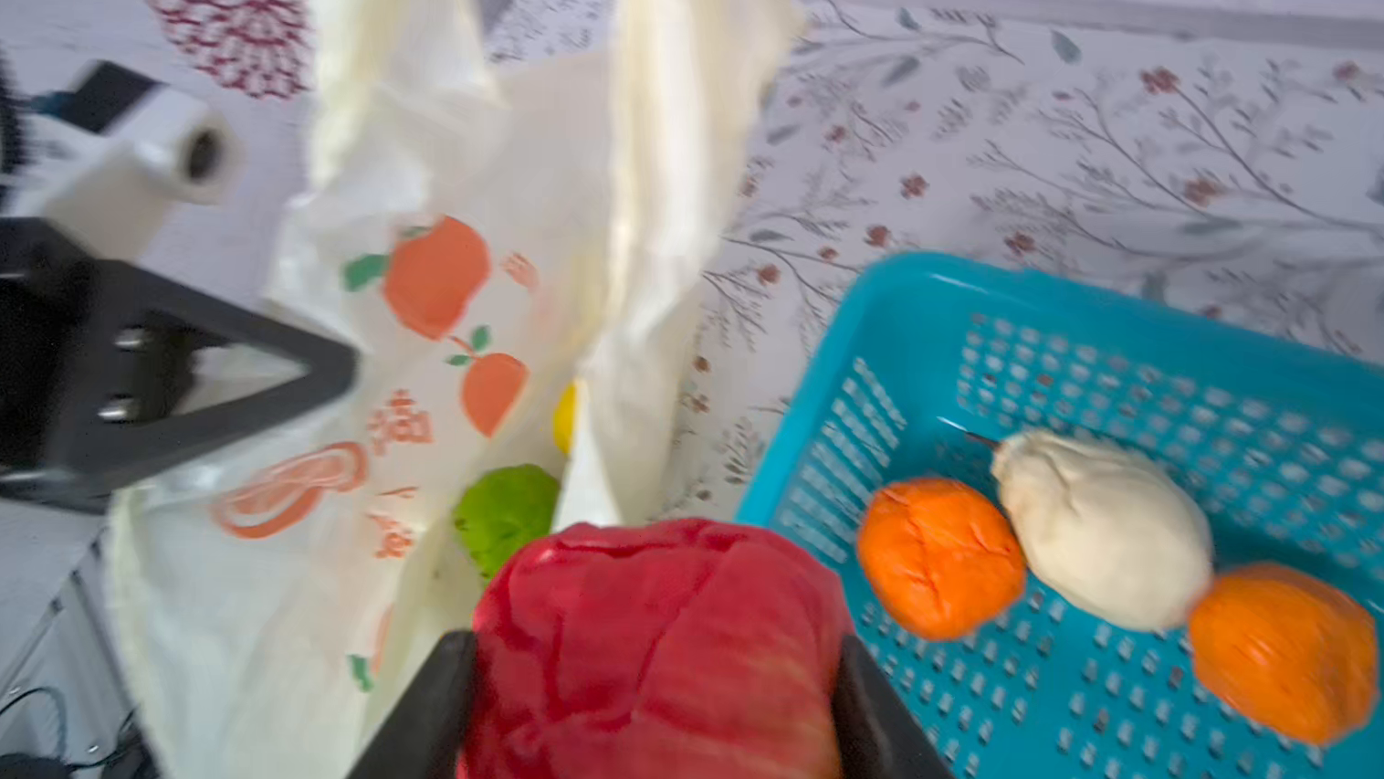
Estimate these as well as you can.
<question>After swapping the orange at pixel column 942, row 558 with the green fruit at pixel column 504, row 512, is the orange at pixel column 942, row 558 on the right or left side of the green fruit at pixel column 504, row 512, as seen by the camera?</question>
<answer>left</answer>
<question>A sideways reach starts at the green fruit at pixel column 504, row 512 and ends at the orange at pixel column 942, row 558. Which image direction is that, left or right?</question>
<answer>right</answer>
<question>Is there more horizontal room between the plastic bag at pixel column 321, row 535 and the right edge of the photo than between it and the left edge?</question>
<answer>yes</answer>
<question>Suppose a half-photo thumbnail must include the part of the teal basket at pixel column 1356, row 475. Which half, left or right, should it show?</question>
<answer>right</answer>
